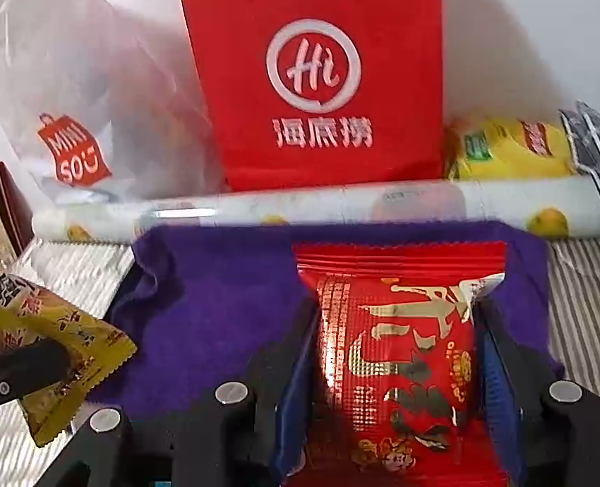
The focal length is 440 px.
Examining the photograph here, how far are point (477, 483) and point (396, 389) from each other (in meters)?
0.03

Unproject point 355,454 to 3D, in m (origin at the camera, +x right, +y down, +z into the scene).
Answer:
(0.010, 0.048, 0.091)

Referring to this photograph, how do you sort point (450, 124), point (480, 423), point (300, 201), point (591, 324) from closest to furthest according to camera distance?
point (480, 423), point (591, 324), point (300, 201), point (450, 124)

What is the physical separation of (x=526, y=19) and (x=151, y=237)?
45.5 centimetres

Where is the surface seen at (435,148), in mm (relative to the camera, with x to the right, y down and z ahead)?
(123, -86, 375)

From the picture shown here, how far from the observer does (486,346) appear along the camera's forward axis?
3.53 inches

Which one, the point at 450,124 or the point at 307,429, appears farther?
the point at 450,124

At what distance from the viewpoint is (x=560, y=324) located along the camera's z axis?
0.954ft

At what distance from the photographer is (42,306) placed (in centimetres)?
16.9

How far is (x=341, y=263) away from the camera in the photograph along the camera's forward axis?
4.41 inches

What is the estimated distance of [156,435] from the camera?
3.03 inches

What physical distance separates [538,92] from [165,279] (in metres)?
0.45

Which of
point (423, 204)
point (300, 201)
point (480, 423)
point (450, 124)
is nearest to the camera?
point (480, 423)

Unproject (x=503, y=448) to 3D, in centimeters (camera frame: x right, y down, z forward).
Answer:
(3.6, 4.1, 7.0)

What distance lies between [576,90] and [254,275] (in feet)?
1.38

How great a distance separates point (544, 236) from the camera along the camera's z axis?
0.34 meters

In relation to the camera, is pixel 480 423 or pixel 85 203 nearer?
pixel 480 423

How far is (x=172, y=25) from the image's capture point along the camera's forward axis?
0.48 metres

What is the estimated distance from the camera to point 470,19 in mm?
398

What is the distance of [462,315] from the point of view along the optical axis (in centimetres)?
9.7

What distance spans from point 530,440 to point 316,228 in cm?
32.3

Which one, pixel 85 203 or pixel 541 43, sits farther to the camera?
pixel 85 203

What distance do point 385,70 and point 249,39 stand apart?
0.403 feet
